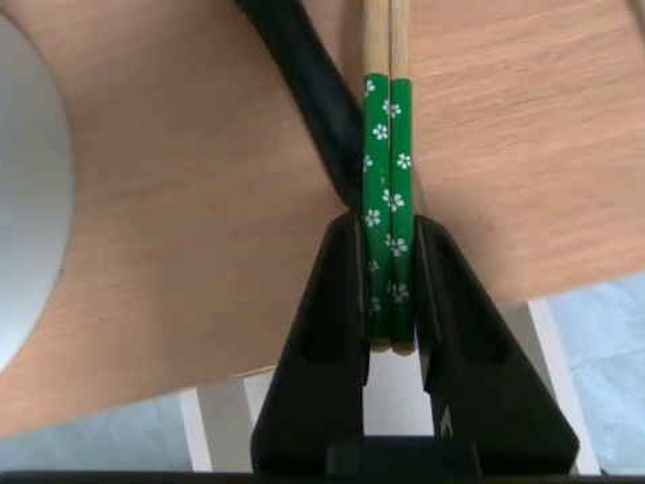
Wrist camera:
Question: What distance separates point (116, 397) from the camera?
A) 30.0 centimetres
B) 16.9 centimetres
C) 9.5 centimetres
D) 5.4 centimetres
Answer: B) 16.9 centimetres

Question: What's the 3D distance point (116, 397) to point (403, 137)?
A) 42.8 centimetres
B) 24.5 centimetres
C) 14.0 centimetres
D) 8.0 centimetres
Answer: C) 14.0 centimetres

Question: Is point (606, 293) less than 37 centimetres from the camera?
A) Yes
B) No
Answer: B) No

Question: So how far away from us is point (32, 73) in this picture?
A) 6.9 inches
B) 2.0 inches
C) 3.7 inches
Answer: A) 6.9 inches

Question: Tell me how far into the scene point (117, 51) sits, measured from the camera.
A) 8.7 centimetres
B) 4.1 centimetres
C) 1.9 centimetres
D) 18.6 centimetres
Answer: D) 18.6 centimetres

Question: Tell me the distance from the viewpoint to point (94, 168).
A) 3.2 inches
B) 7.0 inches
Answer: B) 7.0 inches

